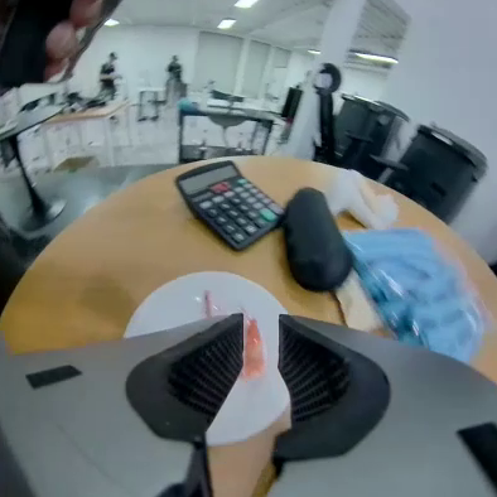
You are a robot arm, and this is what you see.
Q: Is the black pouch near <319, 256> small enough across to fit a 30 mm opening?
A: No
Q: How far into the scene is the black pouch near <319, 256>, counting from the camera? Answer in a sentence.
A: The depth of the black pouch near <319, 256> is 181 mm.
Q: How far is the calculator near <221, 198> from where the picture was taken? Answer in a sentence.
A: From where the picture was taken, the calculator near <221, 198> is about 268 mm away.
